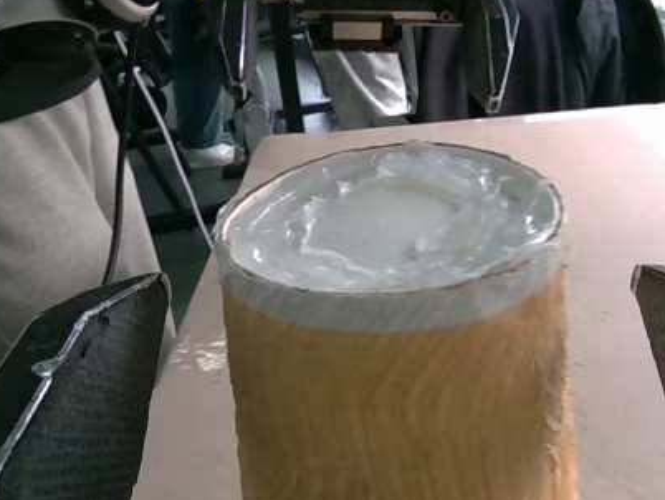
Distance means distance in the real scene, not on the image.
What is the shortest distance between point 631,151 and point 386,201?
1.502 ft

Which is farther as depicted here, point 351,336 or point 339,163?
point 339,163

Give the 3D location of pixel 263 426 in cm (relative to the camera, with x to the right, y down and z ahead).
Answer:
(-1.1, 2.7, 10.3)

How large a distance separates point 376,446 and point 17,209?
51.2 cm

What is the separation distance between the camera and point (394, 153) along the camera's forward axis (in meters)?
0.136

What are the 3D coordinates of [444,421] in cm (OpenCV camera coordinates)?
(1.5, 2.4, 9.1)

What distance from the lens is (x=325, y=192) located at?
0.123 meters

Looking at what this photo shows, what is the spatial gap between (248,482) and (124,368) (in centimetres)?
4.0

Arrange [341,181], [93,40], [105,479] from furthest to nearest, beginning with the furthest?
[93,40], [341,181], [105,479]

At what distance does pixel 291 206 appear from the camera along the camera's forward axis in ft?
0.391

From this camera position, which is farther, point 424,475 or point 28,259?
point 28,259

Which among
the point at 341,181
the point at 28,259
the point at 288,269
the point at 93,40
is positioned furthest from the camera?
the point at 28,259

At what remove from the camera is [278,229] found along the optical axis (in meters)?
0.112

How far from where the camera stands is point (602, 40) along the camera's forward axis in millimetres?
909

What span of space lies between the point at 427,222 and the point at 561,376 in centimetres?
3.2

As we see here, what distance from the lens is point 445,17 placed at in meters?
0.235

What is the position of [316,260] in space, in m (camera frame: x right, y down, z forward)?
(-0.003, 0.002, 0.100)

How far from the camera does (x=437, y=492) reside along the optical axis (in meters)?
0.094

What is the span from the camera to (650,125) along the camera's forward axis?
1.815 feet

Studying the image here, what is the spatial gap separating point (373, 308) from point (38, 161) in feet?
1.674

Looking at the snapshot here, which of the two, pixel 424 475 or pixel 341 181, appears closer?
pixel 424 475

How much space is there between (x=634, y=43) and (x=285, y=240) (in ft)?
3.124

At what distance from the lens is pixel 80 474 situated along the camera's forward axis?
0.071 meters
